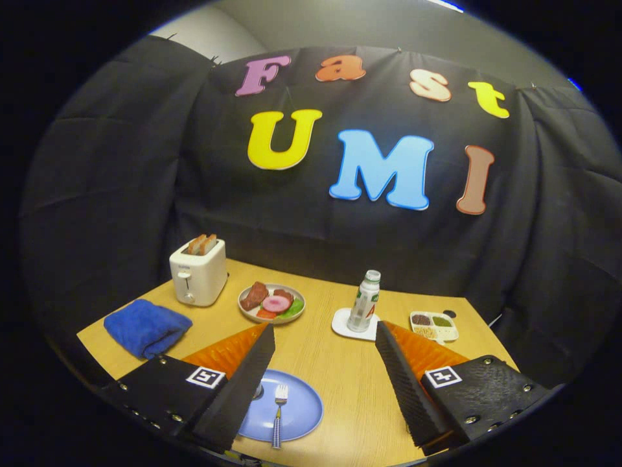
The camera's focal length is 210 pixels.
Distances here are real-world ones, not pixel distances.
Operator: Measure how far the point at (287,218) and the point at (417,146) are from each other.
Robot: 17.6 inches
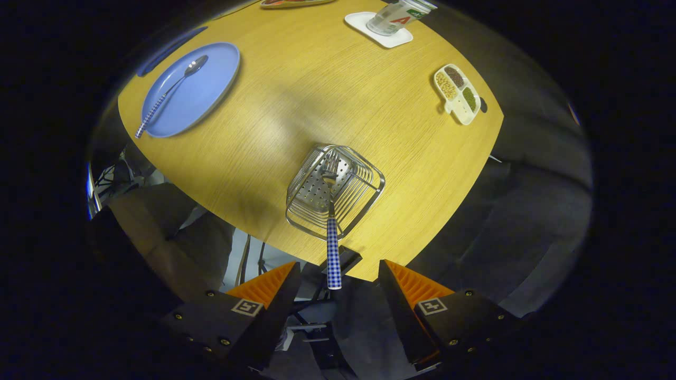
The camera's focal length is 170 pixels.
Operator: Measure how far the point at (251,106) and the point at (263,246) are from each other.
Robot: 41.2 inches
